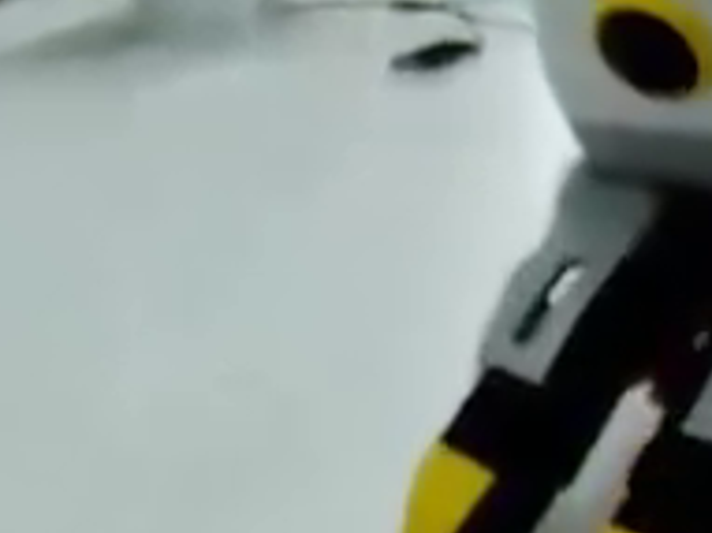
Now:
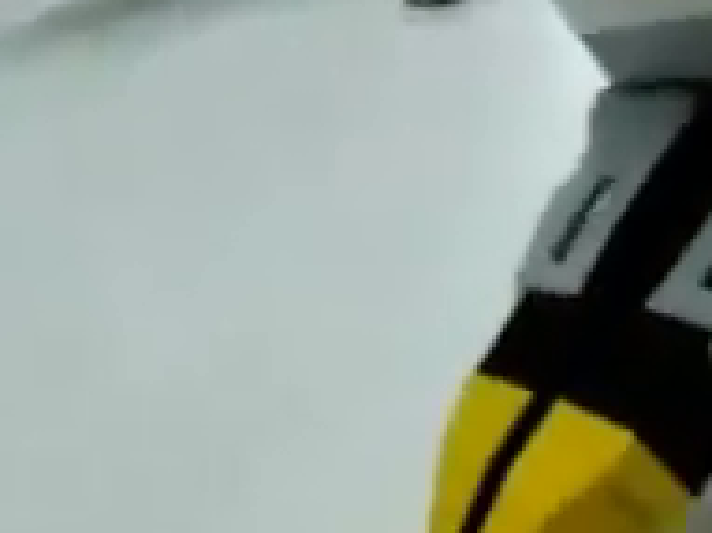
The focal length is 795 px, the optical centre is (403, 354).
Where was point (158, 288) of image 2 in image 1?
[154, 316]
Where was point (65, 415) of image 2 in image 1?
[65, 426]
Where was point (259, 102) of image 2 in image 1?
[248, 148]
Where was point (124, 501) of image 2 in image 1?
[125, 508]
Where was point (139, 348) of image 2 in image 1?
[137, 370]
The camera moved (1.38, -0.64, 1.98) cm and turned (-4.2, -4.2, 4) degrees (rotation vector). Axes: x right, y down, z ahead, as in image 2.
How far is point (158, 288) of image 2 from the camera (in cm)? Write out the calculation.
In image 1: (154, 316)
Lens distortion: too large to triangulate
Depth by eye ≈ 27.7 cm
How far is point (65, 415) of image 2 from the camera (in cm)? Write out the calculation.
In image 1: (65, 426)
Lens distortion: too large to triangulate
Depth by eye ≈ 22.4 cm
